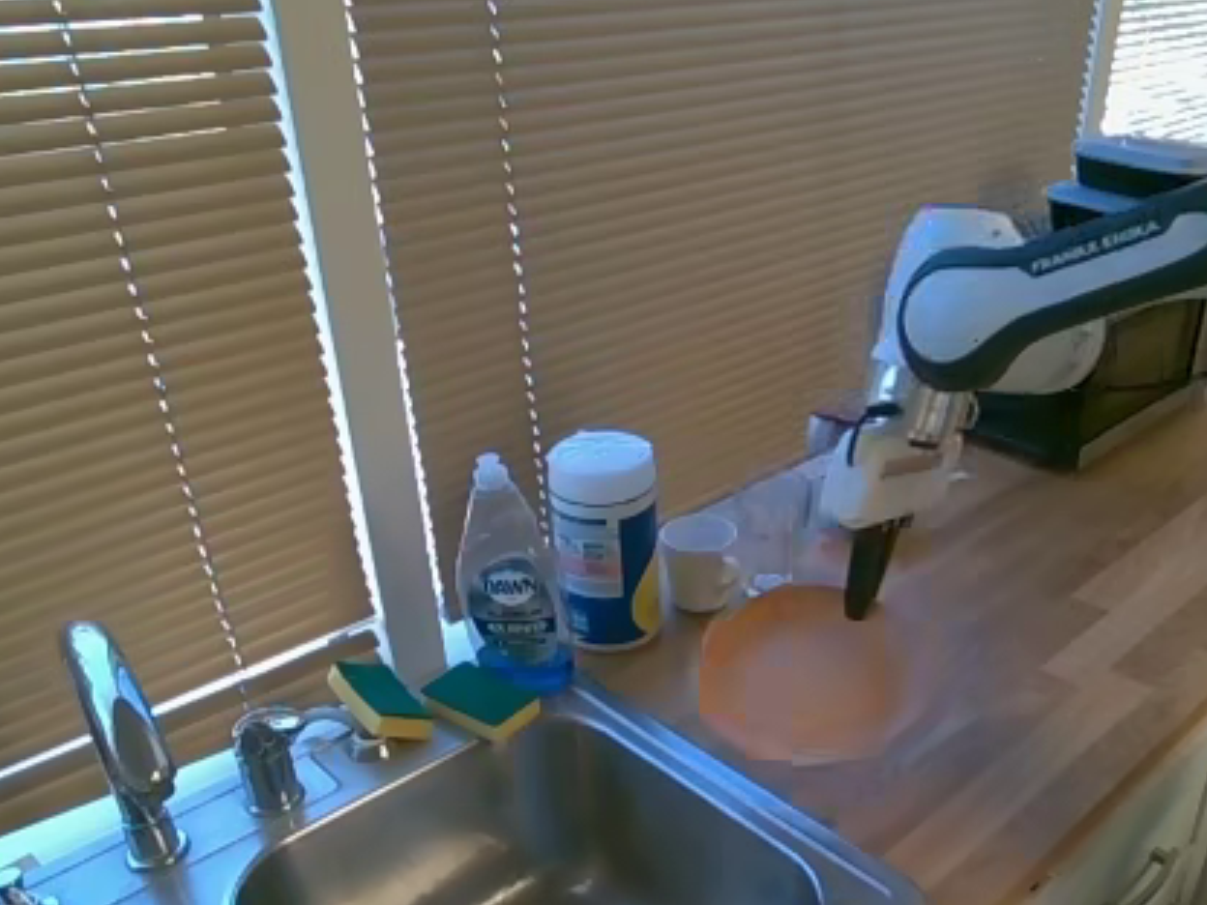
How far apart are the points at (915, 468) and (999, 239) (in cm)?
19.7
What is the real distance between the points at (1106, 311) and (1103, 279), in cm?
2.1
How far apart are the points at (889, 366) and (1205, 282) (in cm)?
27.5
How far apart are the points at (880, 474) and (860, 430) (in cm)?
4.4
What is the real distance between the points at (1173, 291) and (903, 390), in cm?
24.8
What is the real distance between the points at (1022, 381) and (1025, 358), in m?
0.035
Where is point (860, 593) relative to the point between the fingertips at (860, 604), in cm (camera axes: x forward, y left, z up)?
-1.3, 0.2, 1.1
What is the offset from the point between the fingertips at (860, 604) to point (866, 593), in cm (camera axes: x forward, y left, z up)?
-1.6, -0.3, 1.1
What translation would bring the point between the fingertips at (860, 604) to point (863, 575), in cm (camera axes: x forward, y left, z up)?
-2.1, 0.0, 2.6
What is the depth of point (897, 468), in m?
0.960
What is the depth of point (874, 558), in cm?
100.6
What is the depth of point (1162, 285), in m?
0.727
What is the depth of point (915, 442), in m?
0.961
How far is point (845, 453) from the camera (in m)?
0.918
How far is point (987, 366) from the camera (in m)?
0.804
